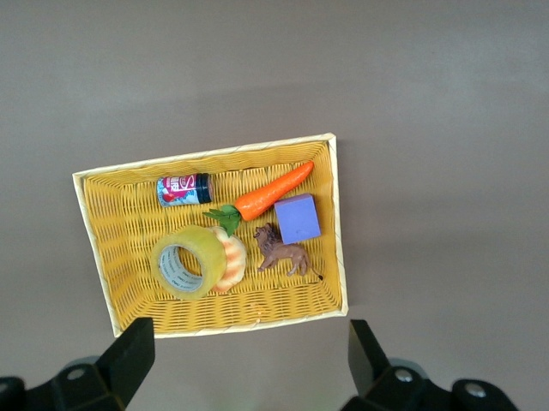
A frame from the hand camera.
- Suppose a life-size photo of the tape is scaled to the real-world size of the yellow basket seen at (126, 220). Does it get enlarged?
= yes
- In which direction, leftward or rightward from the camera, would a sideways sweep of the purple block seen at (296, 211) bring it into contact with the tape?
= leftward
- If a camera held a short fixed distance away must tile images to capture a whole object, which of the tape or the yellow basket seen at (126, 220) would need fewer tiles?
= the tape
- To pass between the tape and the purple block seen at (296, 211) without going around either, which side of the tape should the fingers skim past, left or right?
= right
